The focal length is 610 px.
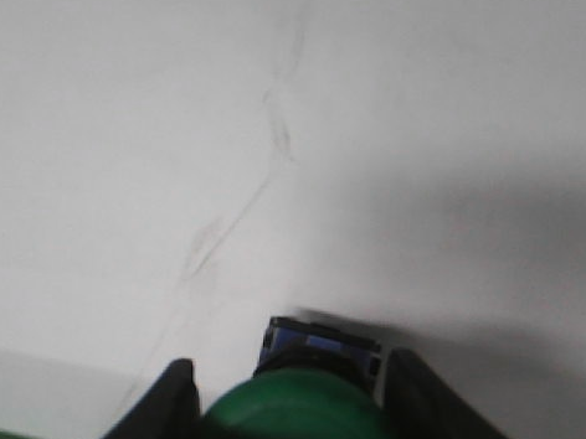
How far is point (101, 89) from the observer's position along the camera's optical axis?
19.2cm

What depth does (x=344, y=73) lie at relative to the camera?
0.183 metres

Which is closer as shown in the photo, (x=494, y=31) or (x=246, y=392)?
(x=246, y=392)

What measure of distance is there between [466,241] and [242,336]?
2.81 inches

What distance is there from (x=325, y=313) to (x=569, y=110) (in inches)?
3.54

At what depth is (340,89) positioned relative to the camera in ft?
0.601

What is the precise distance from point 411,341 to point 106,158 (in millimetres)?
108

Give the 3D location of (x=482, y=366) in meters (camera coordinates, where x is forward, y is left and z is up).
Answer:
(0.175, -0.054, -0.042)

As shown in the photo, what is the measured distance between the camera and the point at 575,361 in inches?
6.77

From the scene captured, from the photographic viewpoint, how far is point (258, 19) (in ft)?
0.614

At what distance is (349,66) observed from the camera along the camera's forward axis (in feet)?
0.601

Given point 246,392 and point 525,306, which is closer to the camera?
point 246,392

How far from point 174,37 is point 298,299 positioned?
0.089 meters

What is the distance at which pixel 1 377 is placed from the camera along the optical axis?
188mm

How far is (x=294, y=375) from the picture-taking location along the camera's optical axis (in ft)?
0.319

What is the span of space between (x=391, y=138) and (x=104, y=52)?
3.66 inches

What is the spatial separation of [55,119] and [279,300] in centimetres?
9.1

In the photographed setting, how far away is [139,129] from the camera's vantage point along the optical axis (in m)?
0.190

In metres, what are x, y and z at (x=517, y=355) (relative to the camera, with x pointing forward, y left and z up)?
(0.174, -0.063, -0.039)

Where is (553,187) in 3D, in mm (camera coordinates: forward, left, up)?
(175, -74, 9)
